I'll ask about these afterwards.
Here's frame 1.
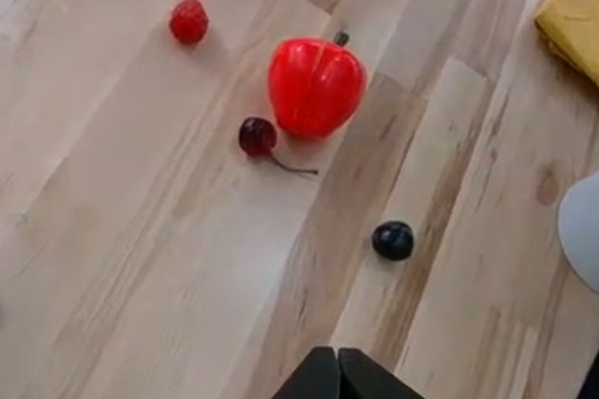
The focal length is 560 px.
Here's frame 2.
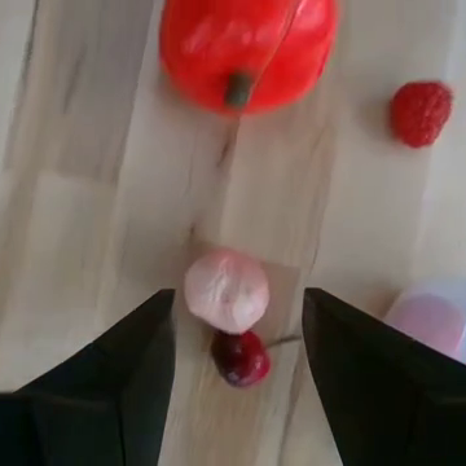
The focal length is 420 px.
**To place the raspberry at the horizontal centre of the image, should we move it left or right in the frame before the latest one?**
Right.

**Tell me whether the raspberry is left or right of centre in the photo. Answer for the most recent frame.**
Right.

